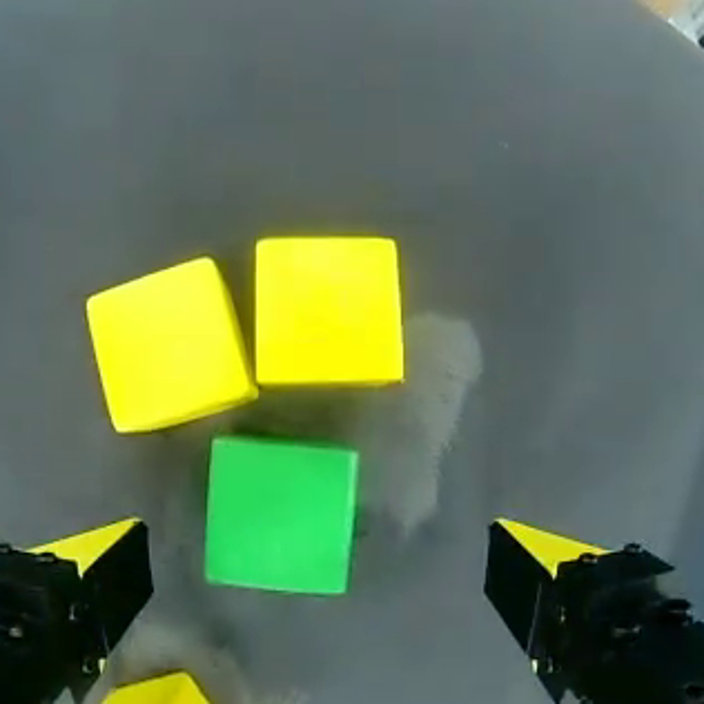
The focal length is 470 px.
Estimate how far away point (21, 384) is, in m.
0.111
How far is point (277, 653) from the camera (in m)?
0.107
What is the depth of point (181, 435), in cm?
11.2
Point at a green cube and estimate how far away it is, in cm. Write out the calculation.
Position in the image: (281, 513)
Opposite edges: (205, 509), (354, 522)
Size in pixels = sqrt((354 - 205)^2 + (522 - 509)^2) = 150 px
Physical size: about 2.8 cm
Depth = focal length * physical size / size in pixels = 470 * 2.8 / 150 = 8.8 cm
